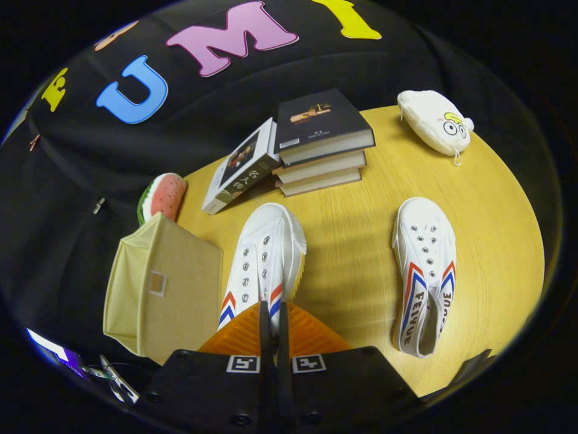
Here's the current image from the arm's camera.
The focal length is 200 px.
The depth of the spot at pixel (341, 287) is 27.2 centimetres.
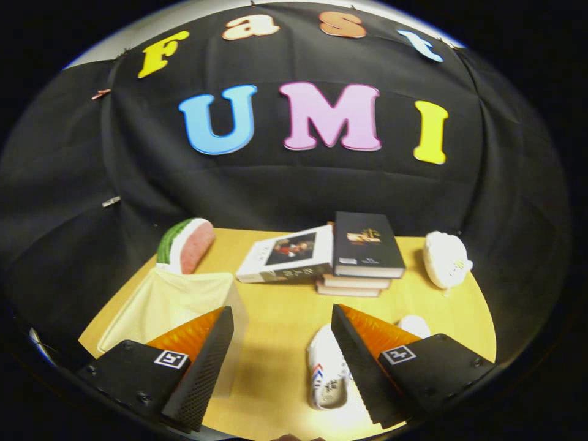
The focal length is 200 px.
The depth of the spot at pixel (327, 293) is 47.9 centimetres.
